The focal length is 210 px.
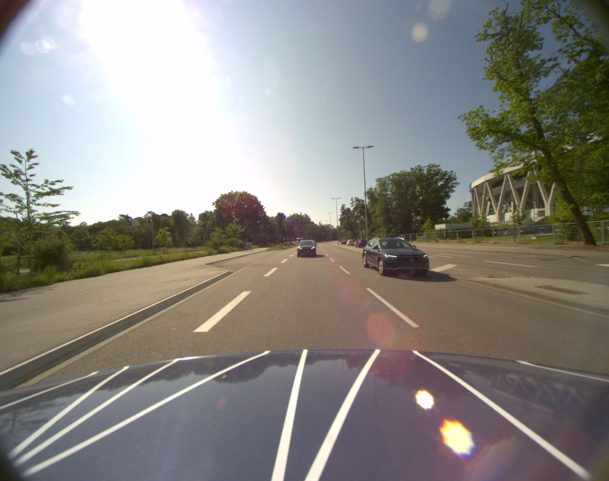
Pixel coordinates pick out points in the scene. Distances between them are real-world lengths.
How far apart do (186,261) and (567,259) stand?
28090 mm

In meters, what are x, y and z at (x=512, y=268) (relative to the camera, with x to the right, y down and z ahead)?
(10.74, 1.31, 11.13)

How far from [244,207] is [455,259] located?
215 feet

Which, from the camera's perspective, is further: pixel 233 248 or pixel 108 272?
pixel 233 248

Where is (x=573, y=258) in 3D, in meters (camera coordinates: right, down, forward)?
(16.54, 0.94, 13.19)

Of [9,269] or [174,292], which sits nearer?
[174,292]

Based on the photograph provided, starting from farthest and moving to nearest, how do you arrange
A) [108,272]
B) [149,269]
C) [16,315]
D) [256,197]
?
[256,197]
[149,269]
[108,272]
[16,315]

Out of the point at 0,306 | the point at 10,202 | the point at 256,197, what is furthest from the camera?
the point at 256,197

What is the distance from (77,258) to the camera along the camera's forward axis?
1216 cm

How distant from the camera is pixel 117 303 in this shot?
5.89 metres

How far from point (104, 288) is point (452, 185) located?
84489 millimetres

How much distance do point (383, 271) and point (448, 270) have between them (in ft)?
10.2

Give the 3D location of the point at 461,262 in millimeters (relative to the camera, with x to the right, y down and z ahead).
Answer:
(10155, 1286, 13964)

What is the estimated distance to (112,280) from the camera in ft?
34.7

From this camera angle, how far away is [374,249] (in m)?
10.9

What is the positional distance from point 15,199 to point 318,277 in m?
14.7

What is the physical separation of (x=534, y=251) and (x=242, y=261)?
24.3m

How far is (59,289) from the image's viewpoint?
8.87 metres

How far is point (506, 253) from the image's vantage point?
18.2 metres

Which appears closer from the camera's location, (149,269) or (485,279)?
(485,279)

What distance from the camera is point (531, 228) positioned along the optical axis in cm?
5378

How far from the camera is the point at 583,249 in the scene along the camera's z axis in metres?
16.0

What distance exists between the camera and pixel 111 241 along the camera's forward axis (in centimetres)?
3477
